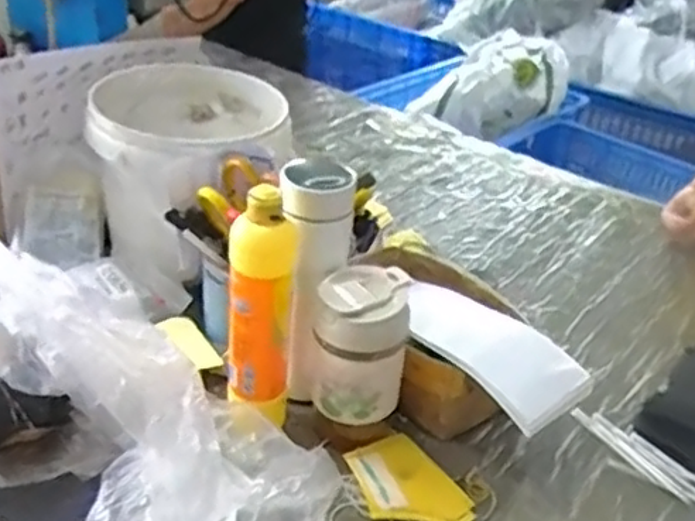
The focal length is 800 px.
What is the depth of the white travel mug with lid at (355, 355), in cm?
70.3
